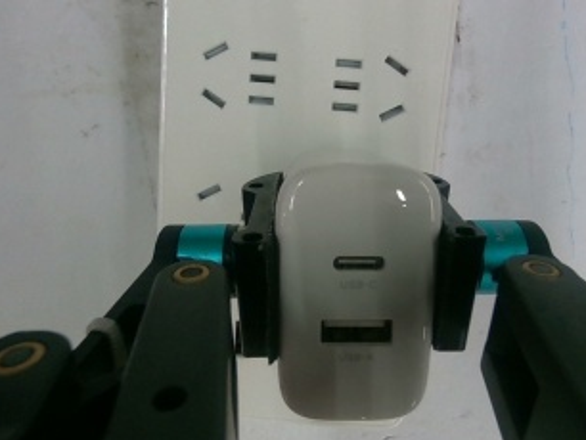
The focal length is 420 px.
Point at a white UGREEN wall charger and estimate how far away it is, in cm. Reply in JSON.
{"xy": [357, 224], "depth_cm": 8.7}
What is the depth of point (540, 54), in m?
0.148
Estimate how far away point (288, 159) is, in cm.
12.6
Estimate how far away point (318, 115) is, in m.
0.124
